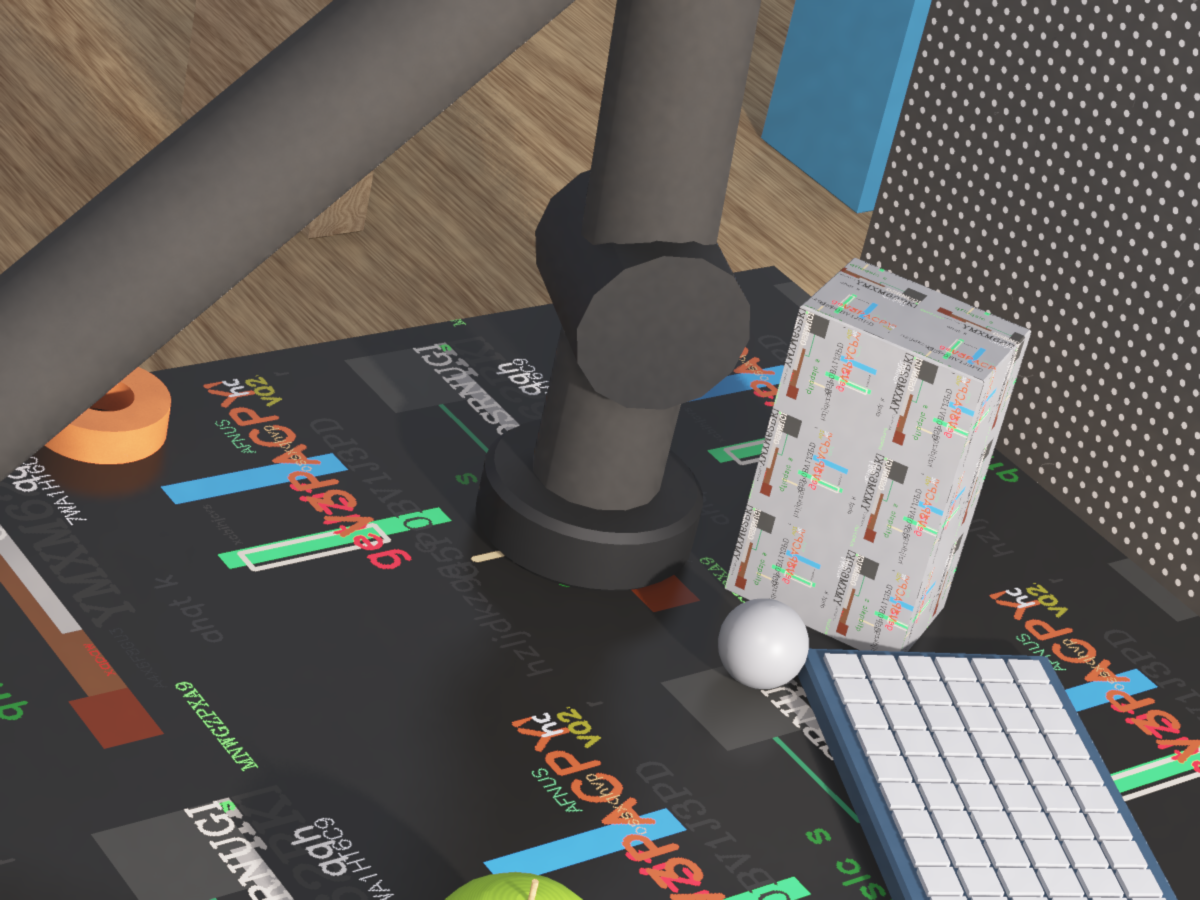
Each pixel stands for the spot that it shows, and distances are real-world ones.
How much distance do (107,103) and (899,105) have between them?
2.810 feet

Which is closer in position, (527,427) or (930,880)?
(930,880)

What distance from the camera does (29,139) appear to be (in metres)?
3.064

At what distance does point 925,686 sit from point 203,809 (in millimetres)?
358

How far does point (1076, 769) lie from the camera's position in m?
1.371

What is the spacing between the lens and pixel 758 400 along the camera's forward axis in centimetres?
163.3

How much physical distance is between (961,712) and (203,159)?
1.482 feet

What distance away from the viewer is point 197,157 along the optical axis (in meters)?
1.203

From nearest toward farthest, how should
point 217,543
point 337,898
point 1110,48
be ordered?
point 337,898, point 217,543, point 1110,48

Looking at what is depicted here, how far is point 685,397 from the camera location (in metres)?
1.400

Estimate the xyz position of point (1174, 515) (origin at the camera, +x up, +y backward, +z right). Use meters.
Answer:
(-0.037, -1.651, 0.320)

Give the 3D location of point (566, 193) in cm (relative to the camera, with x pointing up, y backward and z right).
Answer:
(12.3, -142.2, -1.6)

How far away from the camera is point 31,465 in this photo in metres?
1.441

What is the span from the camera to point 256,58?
3020 millimetres

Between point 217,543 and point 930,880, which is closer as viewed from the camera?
point 930,880

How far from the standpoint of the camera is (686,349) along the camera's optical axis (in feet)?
4.543

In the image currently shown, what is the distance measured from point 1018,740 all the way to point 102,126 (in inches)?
76.43

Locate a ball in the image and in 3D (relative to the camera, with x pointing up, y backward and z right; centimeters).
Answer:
(763,643), at (-9.0, -137.7, 7.6)
